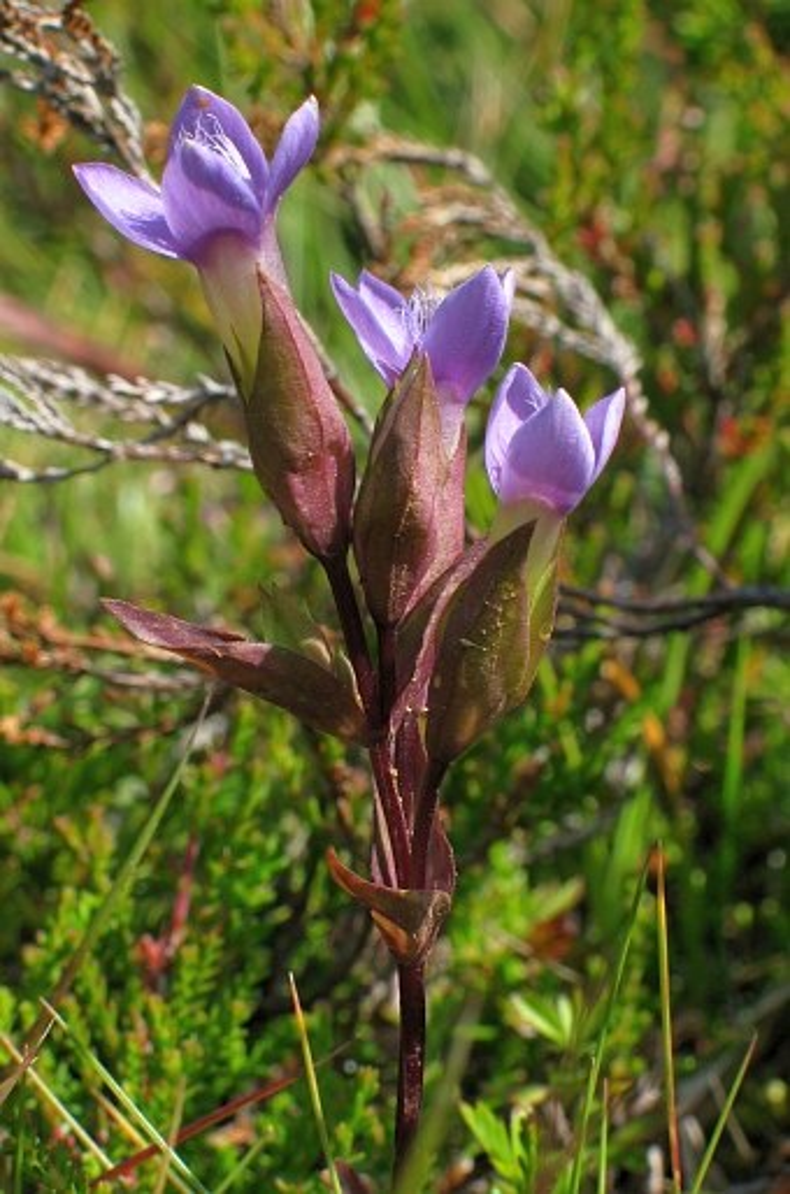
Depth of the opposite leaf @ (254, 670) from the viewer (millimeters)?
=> ~141 mm
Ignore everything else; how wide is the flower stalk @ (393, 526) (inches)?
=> ~1.5 in
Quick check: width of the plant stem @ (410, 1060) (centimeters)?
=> ~0.2 cm
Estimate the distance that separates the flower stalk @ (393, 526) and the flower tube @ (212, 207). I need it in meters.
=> ~0.026 m
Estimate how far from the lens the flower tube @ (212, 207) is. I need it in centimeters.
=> ~14.0 cm
